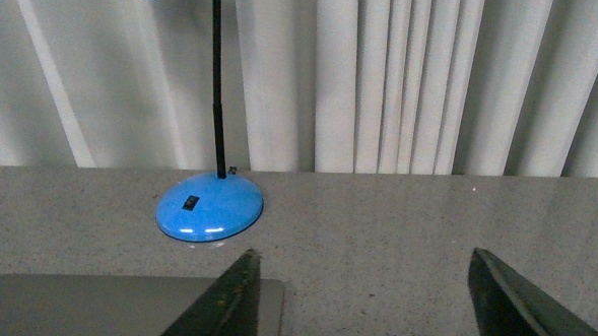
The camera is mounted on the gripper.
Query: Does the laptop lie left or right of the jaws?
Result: left
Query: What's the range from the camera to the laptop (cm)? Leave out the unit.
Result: 37.0
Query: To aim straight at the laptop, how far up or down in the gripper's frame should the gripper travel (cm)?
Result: down by 24.3
